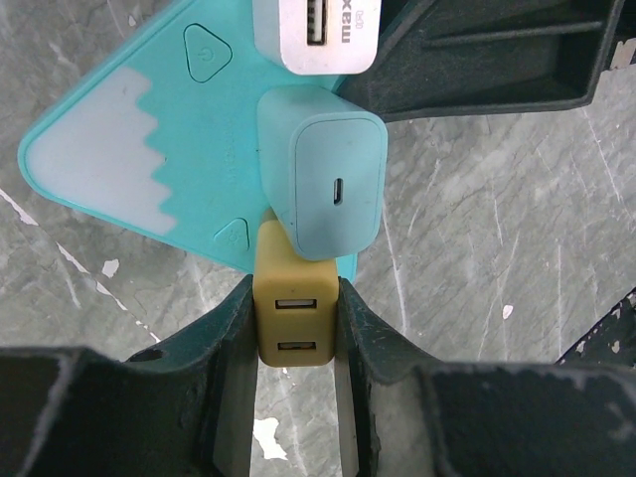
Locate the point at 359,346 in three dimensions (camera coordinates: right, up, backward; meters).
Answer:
(0.009, -0.023, -0.083)

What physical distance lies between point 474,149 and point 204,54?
0.165 m

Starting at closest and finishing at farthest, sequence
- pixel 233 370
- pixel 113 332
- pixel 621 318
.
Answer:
pixel 233 370
pixel 113 332
pixel 621 318

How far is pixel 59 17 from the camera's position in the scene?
0.489ft

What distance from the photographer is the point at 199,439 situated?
62 mm

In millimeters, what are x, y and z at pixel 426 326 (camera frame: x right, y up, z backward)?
(69, -54, -244)

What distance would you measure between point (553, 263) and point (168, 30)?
0.271m

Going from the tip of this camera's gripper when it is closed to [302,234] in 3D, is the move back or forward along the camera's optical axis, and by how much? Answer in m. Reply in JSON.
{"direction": "back", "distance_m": 0.039}

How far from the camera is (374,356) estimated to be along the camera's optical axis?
77 mm

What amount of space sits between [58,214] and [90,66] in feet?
0.206

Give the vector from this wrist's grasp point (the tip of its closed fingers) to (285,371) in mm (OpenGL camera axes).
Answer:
(-19, -54, -69)

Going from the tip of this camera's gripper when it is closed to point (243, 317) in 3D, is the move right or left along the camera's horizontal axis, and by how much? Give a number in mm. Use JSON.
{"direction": "left", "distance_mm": 20}

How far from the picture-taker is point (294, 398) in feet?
0.736

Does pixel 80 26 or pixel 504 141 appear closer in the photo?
pixel 80 26

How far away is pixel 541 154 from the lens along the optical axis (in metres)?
0.243

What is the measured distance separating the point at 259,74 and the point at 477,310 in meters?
0.205

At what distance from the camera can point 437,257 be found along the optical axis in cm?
23.4

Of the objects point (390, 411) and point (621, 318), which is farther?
point (621, 318)

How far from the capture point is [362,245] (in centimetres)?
11.8

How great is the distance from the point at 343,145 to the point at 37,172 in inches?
3.88

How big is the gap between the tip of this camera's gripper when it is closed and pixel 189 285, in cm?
7.5

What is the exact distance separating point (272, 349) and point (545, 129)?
21.9 centimetres

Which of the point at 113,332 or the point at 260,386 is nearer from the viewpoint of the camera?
the point at 113,332

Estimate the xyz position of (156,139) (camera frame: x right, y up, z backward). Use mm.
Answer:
(-53, 34, -128)

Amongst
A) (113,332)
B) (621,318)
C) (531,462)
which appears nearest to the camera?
(531,462)

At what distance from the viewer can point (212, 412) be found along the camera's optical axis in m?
0.065

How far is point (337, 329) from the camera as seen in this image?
118mm
